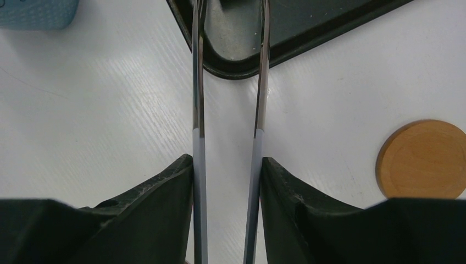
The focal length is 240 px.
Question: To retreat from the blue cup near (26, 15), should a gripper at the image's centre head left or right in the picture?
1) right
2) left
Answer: 1

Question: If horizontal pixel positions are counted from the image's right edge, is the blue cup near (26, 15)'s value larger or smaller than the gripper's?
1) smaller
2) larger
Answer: 2

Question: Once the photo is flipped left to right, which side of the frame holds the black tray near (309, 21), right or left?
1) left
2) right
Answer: 1

